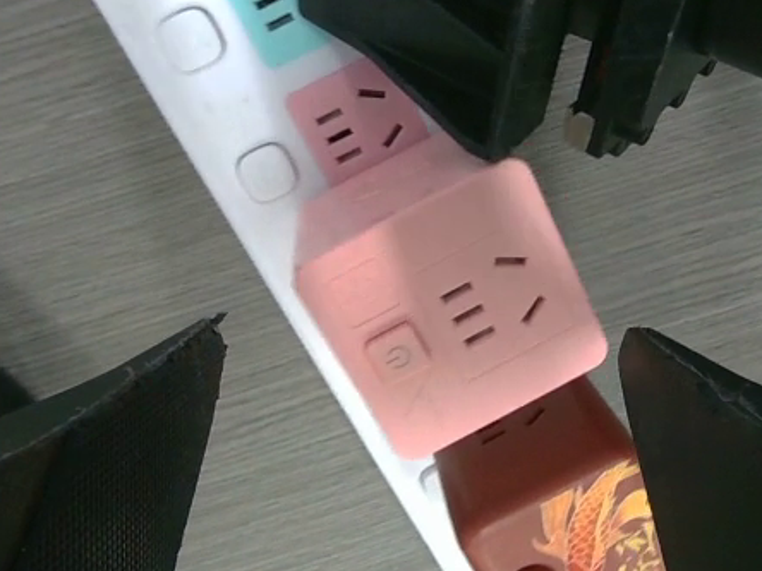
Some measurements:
For someone facing the camera, would it be right to tell them the red-brown cube plug at x=570, y=530 is on their right compared to the pink cube plug at x=450, y=299?
[a] no
[b] yes
=> [a]
Taking horizontal pixel position as a number rising toward the right, does the red-brown cube plug at x=570, y=530 score higher than the pink cube plug at x=450, y=299?
[a] yes
[b] no
=> [a]
